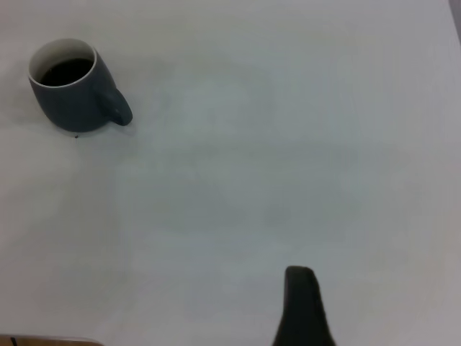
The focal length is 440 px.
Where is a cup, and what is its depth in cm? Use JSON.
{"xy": [73, 94], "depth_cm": 50.7}
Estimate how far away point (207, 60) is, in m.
0.63
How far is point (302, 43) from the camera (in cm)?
64.4
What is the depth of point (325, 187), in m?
0.53
